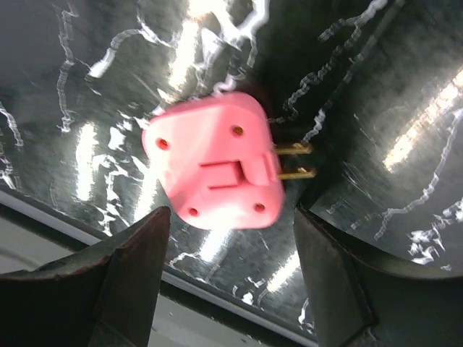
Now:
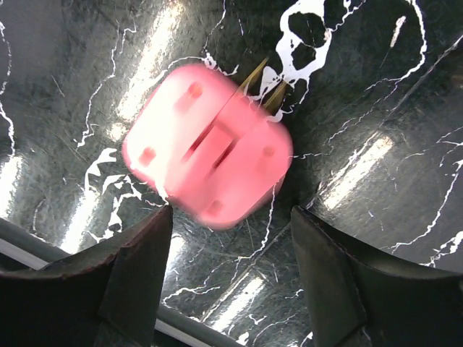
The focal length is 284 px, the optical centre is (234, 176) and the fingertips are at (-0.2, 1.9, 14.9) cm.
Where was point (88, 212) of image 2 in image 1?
[89, 189]
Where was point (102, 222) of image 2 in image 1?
[102, 197]
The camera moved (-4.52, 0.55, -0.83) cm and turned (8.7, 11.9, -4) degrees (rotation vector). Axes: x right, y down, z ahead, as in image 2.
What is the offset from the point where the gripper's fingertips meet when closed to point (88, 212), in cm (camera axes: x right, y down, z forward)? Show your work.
In image 1: (89, 189)
Lens distortion: small
Without the rotation = (89, 189) rotated by (-8.7, -11.9, 4) degrees = (-2, 224)
Shift in x = -2 - 88 = -90 px
Pixels from centre = -2 - 234 = -236 px
Depth = (focal length · move right - pixels from centre · move ahead) / shift = (284 · (-4.52) - (-236) · (-0.83)) / (-90) = (-1283.68 - 195.88) / (-90) = -1479.56 / (-90) = 16.4 cm
Right of the camera = (x - centre x) · depth / focal length = (88 - 234) · 16.4 / 284 = -8.4 cm
Down from the camera = (y - centre y) · depth / focal length = (212 - 176) · 16.4 / 284 = 2.1 cm
From the fingertips = (right, down, depth) - fingertips = (-8.4, 2.1, 16.4) - (-0.2, 1.9, 14.9) = (-8.2, 0.2, 1.5) cm
Between the fingers? no
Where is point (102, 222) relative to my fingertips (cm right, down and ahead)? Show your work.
In image 1: (102, 197)
Lens distortion: small
Without the rotation = (102, 197) rotated by (-8.7, -11.9, 4) degrees = (14, 234)
Shift in x = 14 - 102 = -88 px
Pixels from centre = 14 - 234 = -220 px
Depth = (focal length · move right - pixels from centre · move ahead) / shift = (284 · (-4.52) - (-220) · (-0.83)) / (-88) = (-1283.68 - 182.6) / (-88) = -1466.28 / (-88) = 16.7 cm
Right of the camera = (x - centre x) · depth / focal length = (102 - 234) · 16.7 / 284 = -7.8 cm
Down from the camera = (y - centre y) · depth / focal length = (222 - 176) · 16.7 / 284 = 2.7 cm
From the fingertips = (right, down, depth) - fingertips = (-7.8, 2.7, 16.7) - (-0.2, 1.9, 14.9) = (-7.6, 0.8, 1.8) cm
Between the fingers? no
